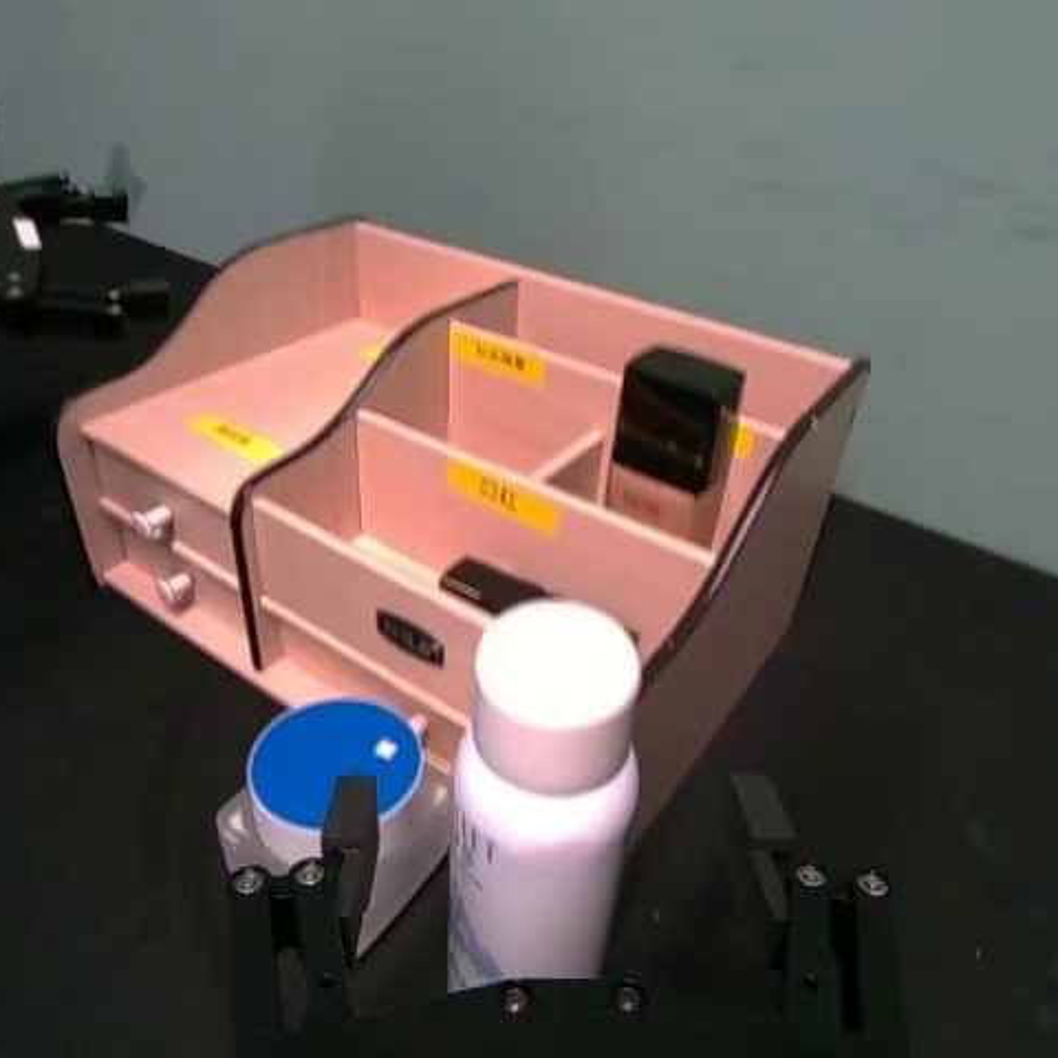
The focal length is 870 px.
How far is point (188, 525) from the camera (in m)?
0.357
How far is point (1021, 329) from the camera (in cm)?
43.9
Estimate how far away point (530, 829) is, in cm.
16.7
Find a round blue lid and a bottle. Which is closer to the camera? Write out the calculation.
Round blue lid: at (320, 743), depth ≈ 27.4 cm
Bottle: at (545, 765), depth ≈ 16.3 cm
Comparison: 16.3 < 27.4
Answer: bottle
